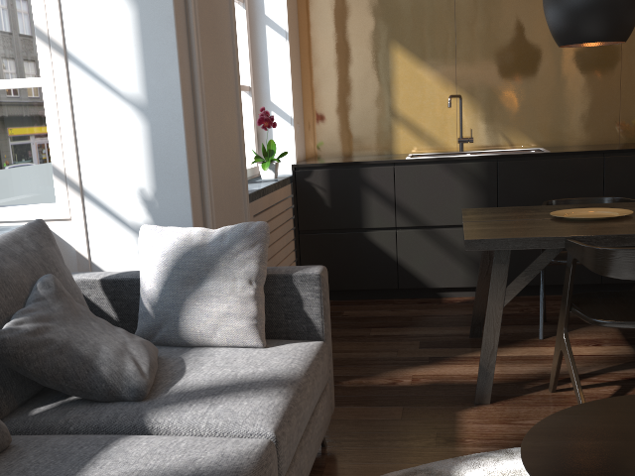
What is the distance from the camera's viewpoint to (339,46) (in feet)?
20.2

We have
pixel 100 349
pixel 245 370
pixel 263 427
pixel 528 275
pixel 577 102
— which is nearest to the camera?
pixel 263 427

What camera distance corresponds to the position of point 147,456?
200 centimetres

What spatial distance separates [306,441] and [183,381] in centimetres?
41

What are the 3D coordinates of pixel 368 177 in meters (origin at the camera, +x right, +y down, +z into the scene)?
(0.32, -0.38, 5.55)

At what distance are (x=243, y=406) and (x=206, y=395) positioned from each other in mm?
138

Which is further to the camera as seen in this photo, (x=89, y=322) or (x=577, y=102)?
(x=577, y=102)

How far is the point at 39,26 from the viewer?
350 cm

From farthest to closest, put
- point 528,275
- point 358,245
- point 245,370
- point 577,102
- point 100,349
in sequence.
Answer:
point 577,102
point 358,245
point 528,275
point 245,370
point 100,349

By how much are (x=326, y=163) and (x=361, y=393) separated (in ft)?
7.02

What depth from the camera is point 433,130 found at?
6.14m

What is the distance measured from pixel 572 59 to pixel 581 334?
2217mm

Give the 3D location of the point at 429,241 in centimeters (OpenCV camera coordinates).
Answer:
(70, 2, 555)

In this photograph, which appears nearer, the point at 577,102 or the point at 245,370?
the point at 245,370

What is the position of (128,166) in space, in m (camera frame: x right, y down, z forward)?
(-0.75, -0.28, 3.54)

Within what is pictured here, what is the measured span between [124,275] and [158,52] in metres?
0.88

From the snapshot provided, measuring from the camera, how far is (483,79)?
6.05 m

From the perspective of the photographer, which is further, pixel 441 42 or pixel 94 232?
pixel 441 42

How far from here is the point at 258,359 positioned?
2.79 metres

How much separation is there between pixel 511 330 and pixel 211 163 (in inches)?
75.1

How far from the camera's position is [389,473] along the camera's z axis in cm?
286

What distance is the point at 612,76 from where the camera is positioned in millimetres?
5924

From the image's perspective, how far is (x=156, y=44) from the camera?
3451 millimetres
